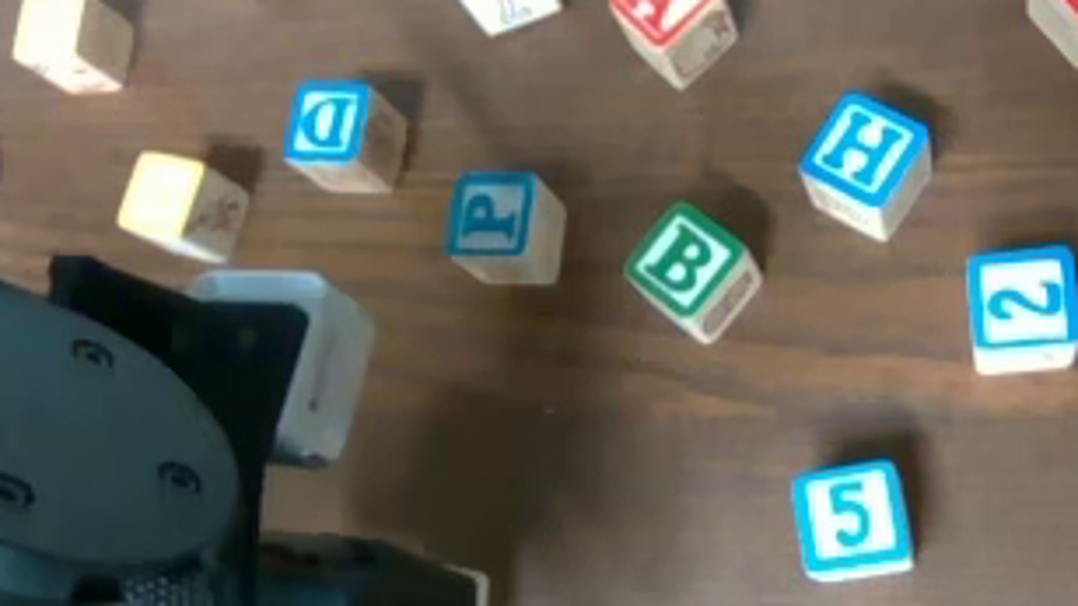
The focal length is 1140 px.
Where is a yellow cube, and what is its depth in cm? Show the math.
Position in the image: (180, 211)
Opposite edges: (171, 247), (199, 164)
Size in pixels = √((199 − 171)² + (247 − 164)²) = 88 px
Real size ≈ 3.2 cm
Distance from the camera = focal length × real size / size in pixels = 1140 × 3.2 / 88 = 41.5 cm
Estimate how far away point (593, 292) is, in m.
0.400
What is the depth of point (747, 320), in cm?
38.3
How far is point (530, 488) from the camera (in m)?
0.393
